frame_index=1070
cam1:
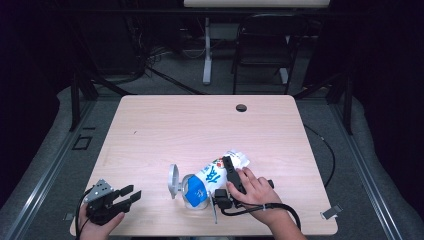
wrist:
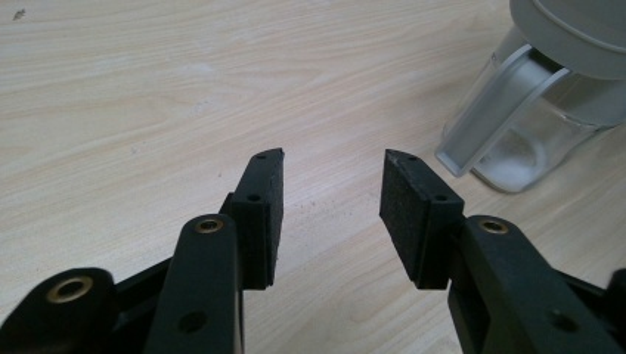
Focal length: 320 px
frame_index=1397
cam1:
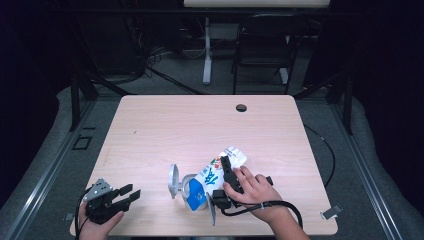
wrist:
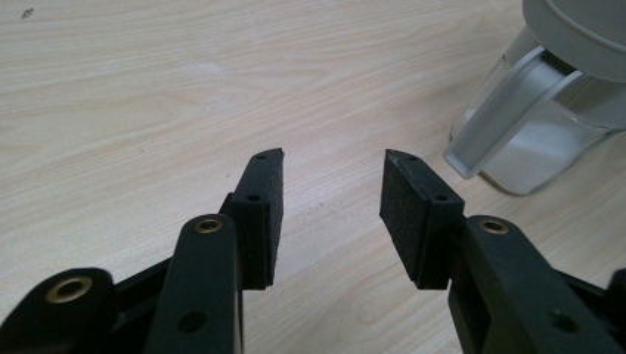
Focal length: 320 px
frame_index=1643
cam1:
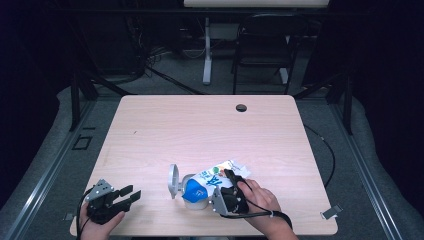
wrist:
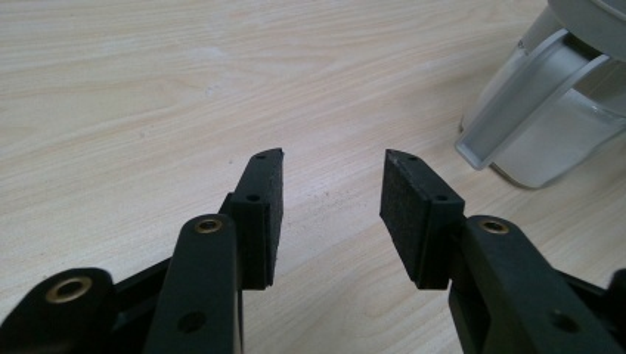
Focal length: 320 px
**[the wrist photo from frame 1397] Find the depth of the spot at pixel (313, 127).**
The spot at pixel (313, 127) is at a depth of 0.22 m.

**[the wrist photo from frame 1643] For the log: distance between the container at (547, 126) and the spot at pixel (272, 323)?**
The container at (547, 126) and the spot at pixel (272, 323) are 0.17 m apart.

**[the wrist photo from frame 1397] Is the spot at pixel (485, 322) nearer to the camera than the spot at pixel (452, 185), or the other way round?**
Of the spot at pixel (452, 185) and the spot at pixel (485, 322), the camera is closer to the spot at pixel (485, 322).

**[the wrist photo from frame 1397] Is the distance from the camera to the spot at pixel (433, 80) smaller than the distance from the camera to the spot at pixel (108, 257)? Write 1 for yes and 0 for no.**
0

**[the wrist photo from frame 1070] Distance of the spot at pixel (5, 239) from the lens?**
The camera is separated from the spot at pixel (5, 239) by 0.15 m.

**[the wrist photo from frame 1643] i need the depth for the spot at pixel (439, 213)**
The spot at pixel (439, 213) sits 0.08 m from the camera.

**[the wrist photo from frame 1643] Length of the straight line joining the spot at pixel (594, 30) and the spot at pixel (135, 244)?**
A string stretched from the spot at pixel (594, 30) to the spot at pixel (135, 244) would measure 0.22 m.

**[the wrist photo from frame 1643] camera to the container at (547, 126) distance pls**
The container at (547, 126) appears at a camera distance of 0.17 m.

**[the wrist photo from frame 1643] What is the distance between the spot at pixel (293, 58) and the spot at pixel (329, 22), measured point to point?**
The spot at pixel (293, 58) and the spot at pixel (329, 22) sit about 0.07 m from each other.

